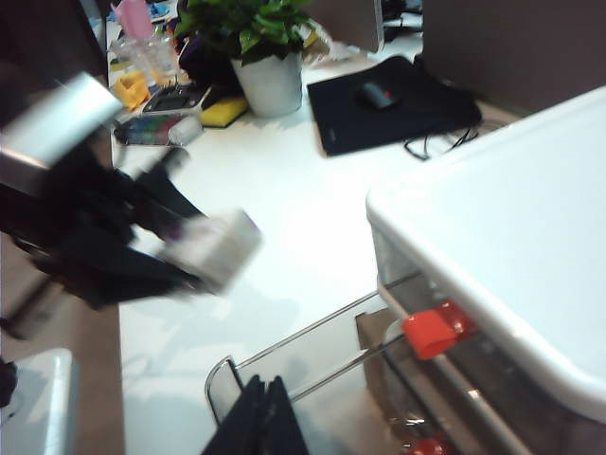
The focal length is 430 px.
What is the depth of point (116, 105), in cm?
24.3
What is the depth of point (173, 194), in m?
0.309
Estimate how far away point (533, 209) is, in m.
0.167
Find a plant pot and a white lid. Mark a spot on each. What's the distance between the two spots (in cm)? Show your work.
Plant pot: pixel (270, 81), depth ≈ 89.0 cm
White lid: pixel (499, 218), depth ≈ 16.7 cm
Difference in the image plane ≈ 33.3 cm
Depth difference = 89.0 - 16.7 = 72.3 cm
Total distance = √(difference in the image plane² + depth difference²) = √(33.3² + 72.3²) = 79.6 cm
